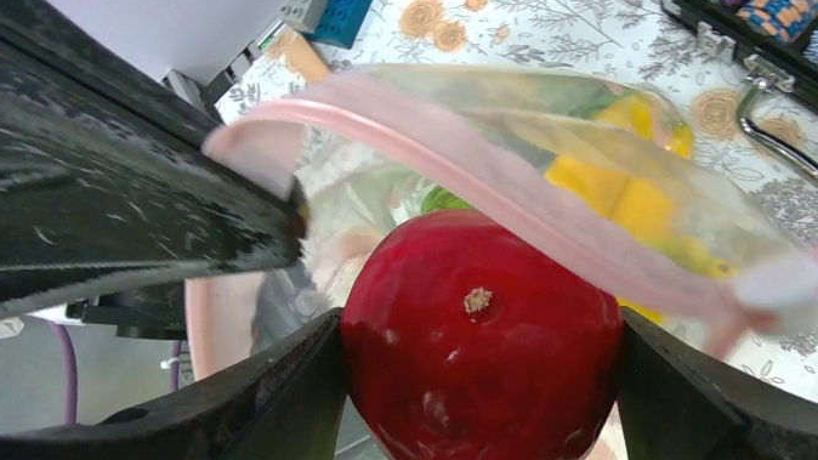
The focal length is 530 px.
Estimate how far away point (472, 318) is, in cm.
10.7
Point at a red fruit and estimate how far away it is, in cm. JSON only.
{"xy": [483, 333], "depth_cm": 10.6}
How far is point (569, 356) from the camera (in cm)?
11.1
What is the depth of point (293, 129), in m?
0.086
